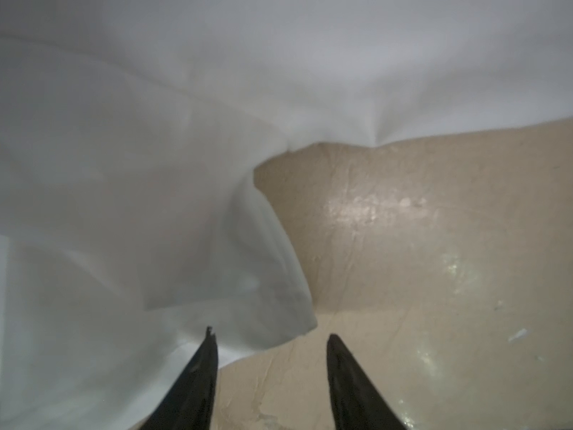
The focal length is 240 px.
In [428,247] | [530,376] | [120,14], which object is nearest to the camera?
[120,14]

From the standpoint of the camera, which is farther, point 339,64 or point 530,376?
point 530,376

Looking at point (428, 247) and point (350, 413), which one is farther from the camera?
point (428, 247)

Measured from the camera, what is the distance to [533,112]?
0.267ft

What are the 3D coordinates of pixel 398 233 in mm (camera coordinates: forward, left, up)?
(99, -44, -7)

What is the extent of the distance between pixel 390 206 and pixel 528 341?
0.11m

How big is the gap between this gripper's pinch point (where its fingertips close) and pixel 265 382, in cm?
5.1

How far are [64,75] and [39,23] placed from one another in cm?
1.3

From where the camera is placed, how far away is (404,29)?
0.225 ft

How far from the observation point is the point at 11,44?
0.216 feet

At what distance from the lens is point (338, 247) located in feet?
0.33

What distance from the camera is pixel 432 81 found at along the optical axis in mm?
75

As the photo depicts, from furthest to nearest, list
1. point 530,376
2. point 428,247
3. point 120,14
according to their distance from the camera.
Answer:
point 530,376 > point 428,247 > point 120,14

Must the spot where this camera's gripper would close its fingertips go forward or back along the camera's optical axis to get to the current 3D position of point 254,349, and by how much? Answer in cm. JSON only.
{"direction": "forward", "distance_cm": 1.9}

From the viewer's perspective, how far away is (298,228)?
95 mm

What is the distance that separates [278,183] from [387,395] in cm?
13.1

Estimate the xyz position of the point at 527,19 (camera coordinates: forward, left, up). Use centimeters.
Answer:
(7.0, -6.7, 5.1)

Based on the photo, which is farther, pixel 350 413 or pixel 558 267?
pixel 558 267

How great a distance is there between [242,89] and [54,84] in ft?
0.20

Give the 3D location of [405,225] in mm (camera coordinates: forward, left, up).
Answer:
(97, -46, -4)

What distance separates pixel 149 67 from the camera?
0.236ft

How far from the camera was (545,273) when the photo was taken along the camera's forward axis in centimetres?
11.1

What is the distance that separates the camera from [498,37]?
71 millimetres

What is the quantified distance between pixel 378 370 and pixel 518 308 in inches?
2.74

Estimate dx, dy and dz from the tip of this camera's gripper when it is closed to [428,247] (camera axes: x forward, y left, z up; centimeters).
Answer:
(0.7, -6.4, 3.6)

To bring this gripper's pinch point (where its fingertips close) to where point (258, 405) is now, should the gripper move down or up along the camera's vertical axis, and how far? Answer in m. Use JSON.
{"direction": "down", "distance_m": 0.053}

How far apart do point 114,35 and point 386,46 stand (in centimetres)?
8.0
